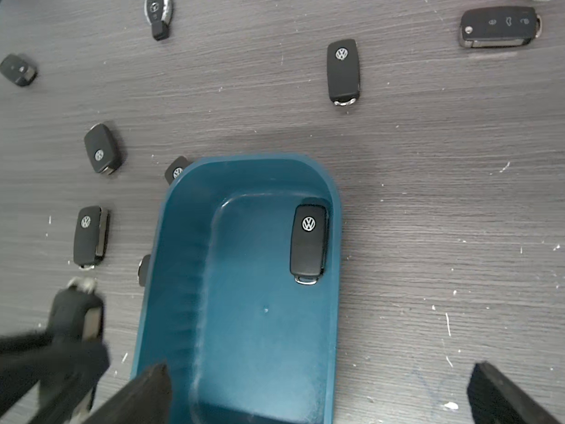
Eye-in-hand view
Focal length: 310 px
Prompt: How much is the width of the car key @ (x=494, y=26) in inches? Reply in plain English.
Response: My estimate is 1.4 inches.

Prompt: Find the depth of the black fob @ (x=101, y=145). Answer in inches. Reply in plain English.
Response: About 15.6 inches from the camera.

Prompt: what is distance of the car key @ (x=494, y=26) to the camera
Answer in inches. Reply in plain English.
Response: I'd say 11.5 inches.

